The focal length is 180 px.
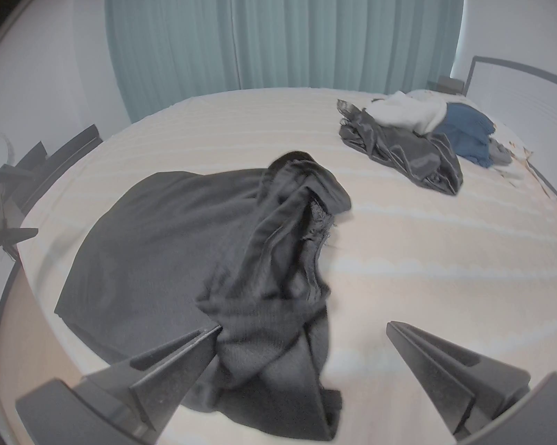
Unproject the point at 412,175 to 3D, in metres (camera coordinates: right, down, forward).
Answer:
(0.187, -0.071, 0.210)

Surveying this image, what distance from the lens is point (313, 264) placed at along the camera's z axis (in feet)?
0.410

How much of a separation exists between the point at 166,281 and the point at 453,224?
30.4 cm

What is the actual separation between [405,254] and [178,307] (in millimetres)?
195

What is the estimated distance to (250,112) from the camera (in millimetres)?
534

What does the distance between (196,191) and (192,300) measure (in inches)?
4.64

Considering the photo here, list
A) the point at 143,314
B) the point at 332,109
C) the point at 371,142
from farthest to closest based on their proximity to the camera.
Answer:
the point at 332,109 > the point at 371,142 > the point at 143,314

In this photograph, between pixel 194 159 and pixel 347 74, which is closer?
pixel 194 159

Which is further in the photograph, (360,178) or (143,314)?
(360,178)

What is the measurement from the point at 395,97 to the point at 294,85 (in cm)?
136.0

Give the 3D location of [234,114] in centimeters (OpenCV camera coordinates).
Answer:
(-14.8, -34.7, 53.4)

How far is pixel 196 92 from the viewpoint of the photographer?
1.494 m

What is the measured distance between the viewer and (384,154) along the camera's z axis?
246mm

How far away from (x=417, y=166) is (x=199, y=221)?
28.7 cm

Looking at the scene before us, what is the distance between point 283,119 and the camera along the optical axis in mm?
438

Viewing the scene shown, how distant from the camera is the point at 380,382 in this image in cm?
7.5

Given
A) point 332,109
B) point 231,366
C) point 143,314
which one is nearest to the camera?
point 231,366

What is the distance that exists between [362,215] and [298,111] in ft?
1.484

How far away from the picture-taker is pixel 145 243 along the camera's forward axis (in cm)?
15.6

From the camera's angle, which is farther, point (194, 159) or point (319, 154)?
point (194, 159)

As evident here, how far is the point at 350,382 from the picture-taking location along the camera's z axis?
8.0cm

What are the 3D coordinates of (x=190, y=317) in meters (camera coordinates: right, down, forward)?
(-0.062, 0.063, 0.109)

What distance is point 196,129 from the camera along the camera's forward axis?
1.506 feet
